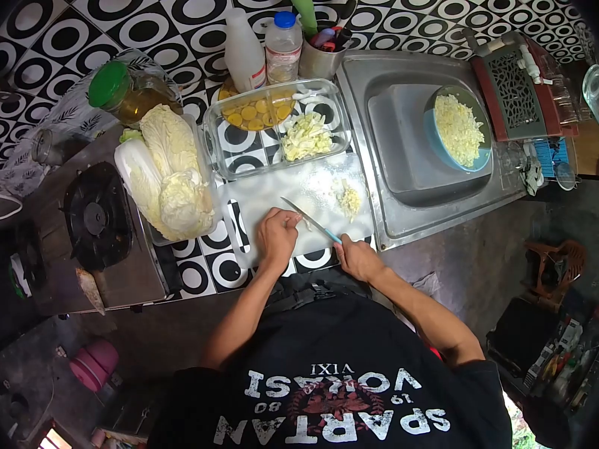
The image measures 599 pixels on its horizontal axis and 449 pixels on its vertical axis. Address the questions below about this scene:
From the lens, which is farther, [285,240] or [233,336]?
[285,240]

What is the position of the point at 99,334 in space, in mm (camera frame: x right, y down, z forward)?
(-1705, 949, 1232)

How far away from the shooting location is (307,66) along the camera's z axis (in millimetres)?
393

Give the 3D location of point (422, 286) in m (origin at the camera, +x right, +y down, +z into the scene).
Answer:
(0.877, 0.440, 1.434)

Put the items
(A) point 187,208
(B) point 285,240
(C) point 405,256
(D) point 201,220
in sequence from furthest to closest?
(C) point 405,256 → (B) point 285,240 → (D) point 201,220 → (A) point 187,208

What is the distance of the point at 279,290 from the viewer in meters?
0.463

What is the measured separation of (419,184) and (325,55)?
13.69 inches

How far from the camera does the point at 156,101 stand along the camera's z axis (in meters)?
0.315

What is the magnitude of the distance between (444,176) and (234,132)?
517 mm

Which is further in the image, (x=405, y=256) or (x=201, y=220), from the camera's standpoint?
(x=405, y=256)

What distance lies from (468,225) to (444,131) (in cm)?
143.3

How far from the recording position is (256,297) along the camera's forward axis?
39.0 cm

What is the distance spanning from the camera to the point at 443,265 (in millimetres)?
1475

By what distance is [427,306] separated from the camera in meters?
0.349

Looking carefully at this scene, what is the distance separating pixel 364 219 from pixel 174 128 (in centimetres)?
43.7

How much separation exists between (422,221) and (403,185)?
103 millimetres

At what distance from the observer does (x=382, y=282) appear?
1.390 feet

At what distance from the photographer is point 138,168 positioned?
30.6cm

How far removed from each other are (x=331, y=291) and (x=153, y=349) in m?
1.602

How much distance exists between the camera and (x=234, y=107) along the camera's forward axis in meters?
0.450

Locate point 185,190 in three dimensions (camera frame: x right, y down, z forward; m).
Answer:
(-0.180, -0.053, 0.330)

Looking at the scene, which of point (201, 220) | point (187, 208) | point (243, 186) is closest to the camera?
point (187, 208)
